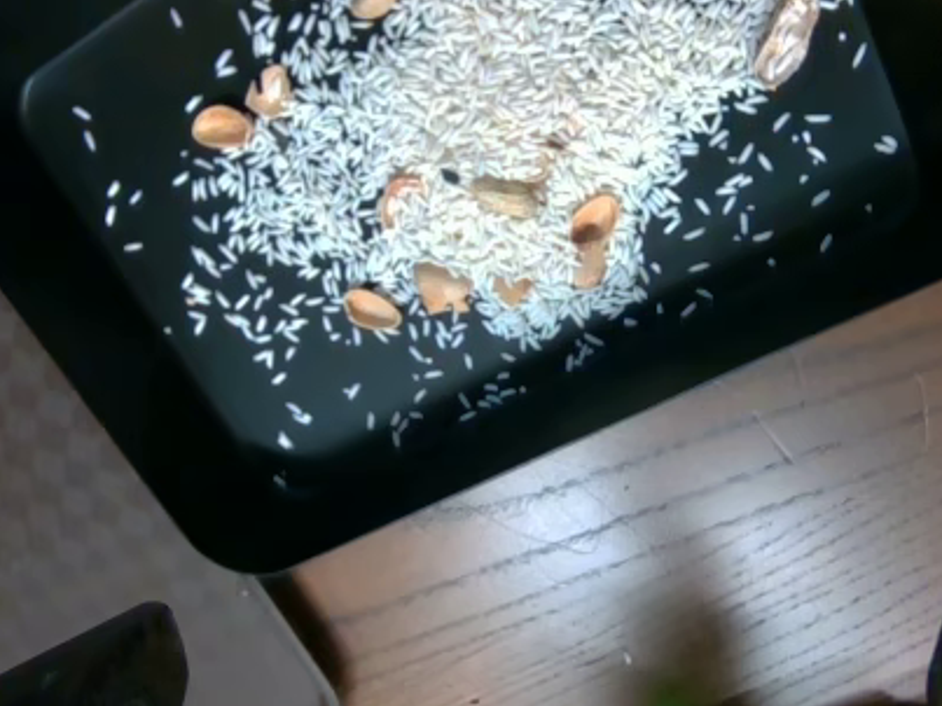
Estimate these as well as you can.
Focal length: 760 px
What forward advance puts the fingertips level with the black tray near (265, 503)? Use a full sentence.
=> The fingertips would draw even with the black tray near (265, 503) after a forward move of 16.8 cm.
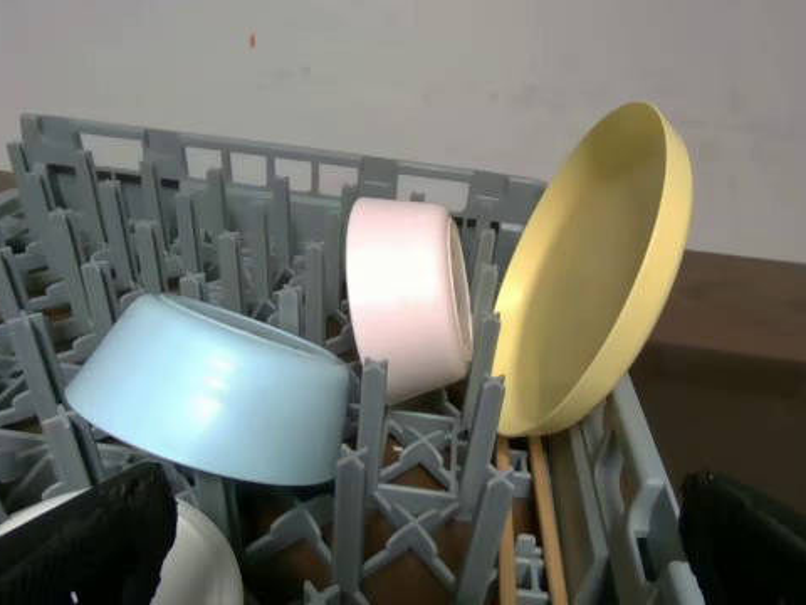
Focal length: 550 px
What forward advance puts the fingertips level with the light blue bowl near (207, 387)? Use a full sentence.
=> The fingertips would draw even with the light blue bowl near (207, 387) after a forward move of 8.9 cm.
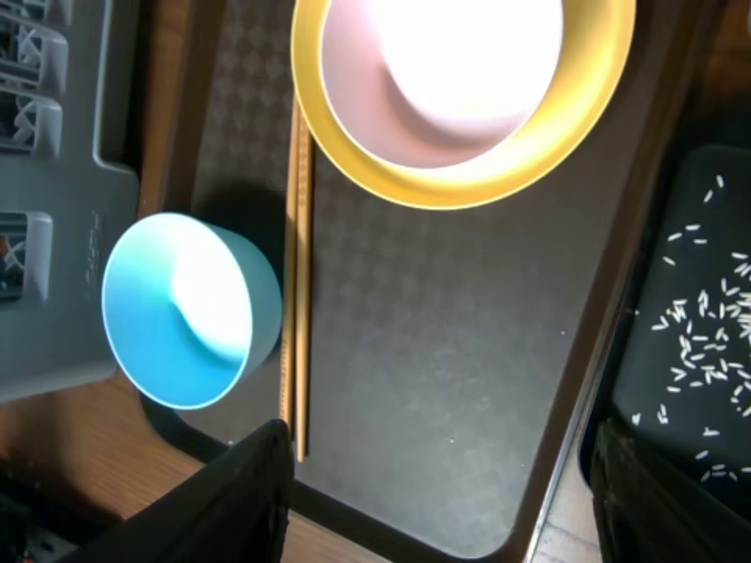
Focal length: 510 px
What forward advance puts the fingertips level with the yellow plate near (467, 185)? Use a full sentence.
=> The fingertips would draw even with the yellow plate near (467, 185) after a forward move of 19.3 cm.
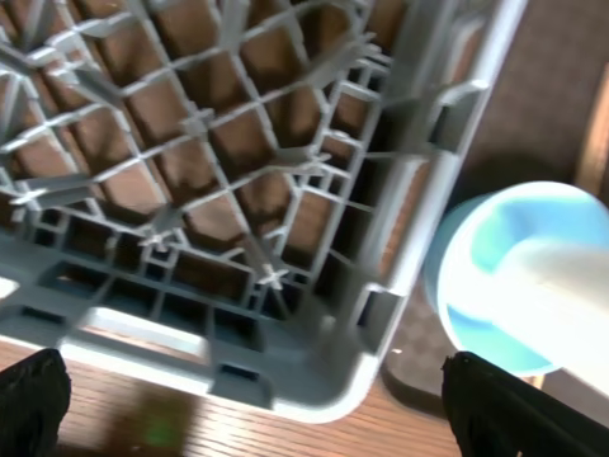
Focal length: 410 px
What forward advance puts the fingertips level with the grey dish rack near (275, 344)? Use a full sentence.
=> The fingertips would draw even with the grey dish rack near (275, 344) after a forward move of 11.0 cm.
